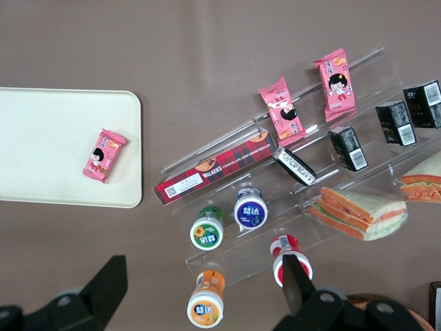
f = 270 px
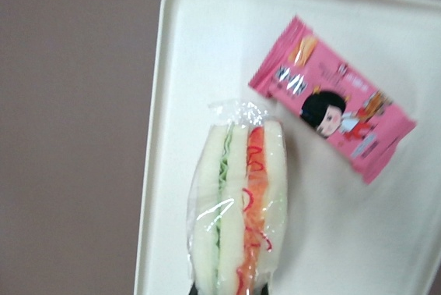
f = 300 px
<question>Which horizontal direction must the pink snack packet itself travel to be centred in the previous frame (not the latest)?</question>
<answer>right</answer>
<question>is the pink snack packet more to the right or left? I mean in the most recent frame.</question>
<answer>right</answer>
